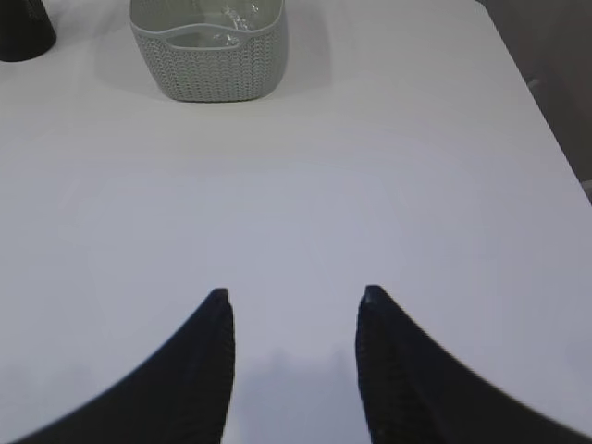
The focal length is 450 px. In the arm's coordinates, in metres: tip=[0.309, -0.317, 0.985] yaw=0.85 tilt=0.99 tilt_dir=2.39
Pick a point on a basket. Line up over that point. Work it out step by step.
Basket: at (208, 69)
Where the gripper would land: (277, 418)
Gap right in the image ≈ -0.069 m
Gap up in the image ≈ 0.313 m
Image right, in the arm's axes = (cos(yaw), sin(yaw)) = (cos(0.85), sin(0.85)) = (0.660, 0.751)
Image up, in the arm's axes = (-sin(yaw), cos(yaw)) = (-0.751, 0.660)
Move = gap right × image right + gap up × image up = -0.069 × (0.660, 0.751) + 0.313 × (-0.751, 0.660) = (-0.281, 0.155) m
New position = tip + move = (0.309, -0.317) + (-0.281, 0.155) = (0.028, -0.162) m
Distance to move = √((-0.281)² + 0.155²) = 0.321 m
Lined up already (within 0.02 m)? 0.321 ≥ 0.02, so no
